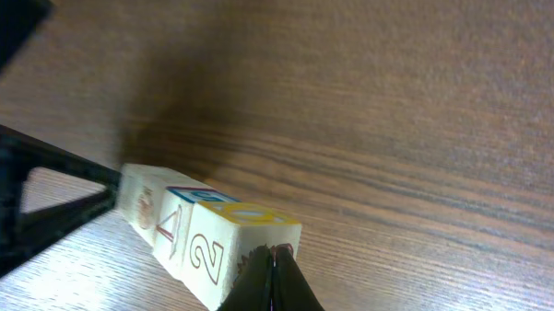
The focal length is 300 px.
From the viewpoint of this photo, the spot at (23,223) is 15.1 centimeters away.
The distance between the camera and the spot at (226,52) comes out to 19.5 centimeters.
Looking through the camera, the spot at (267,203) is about 18.7 centimeters away.
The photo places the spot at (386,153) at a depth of 17.6 centimeters.
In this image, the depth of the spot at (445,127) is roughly 17.1 centimeters.
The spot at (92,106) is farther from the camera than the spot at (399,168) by 3.7 centimeters.
